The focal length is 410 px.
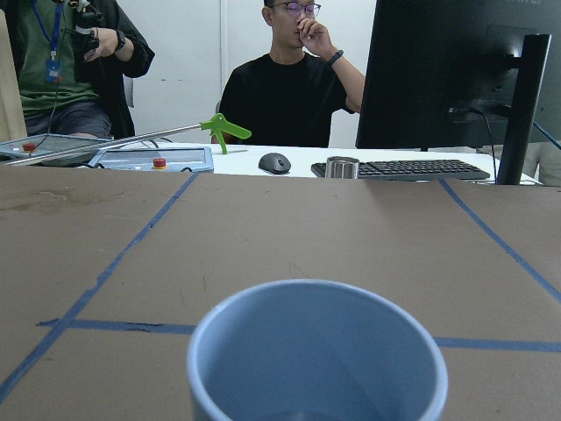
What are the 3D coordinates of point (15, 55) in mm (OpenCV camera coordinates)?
(-1025, -591, 1552)

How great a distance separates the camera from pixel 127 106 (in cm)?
176.5

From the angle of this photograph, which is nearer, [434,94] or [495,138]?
[434,94]

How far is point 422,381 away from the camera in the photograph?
5.11 inches

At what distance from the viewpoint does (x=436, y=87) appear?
717 millimetres

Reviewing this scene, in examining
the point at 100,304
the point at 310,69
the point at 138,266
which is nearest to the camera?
the point at 100,304

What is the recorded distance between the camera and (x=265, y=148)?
132.3cm

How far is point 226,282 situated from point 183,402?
5.19 inches

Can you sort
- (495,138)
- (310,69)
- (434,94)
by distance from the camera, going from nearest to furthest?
(434,94), (495,138), (310,69)

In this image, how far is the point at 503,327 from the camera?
30.9cm

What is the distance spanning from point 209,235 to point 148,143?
87.8cm

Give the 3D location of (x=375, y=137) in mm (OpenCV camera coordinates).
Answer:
(168, -129, 724)

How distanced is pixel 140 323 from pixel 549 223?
49.5cm

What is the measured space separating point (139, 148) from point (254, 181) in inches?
26.03

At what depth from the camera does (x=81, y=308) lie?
31.7 cm

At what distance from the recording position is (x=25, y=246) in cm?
41.1

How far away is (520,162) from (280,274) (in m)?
0.566

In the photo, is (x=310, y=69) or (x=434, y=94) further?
(x=310, y=69)

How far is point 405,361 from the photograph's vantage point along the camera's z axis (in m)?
0.140

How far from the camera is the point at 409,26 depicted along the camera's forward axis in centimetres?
65.9

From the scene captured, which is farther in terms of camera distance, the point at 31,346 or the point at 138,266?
the point at 138,266

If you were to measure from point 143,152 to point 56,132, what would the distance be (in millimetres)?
671

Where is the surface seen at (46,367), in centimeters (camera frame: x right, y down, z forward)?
(-14.9, 10.1, 25.6)
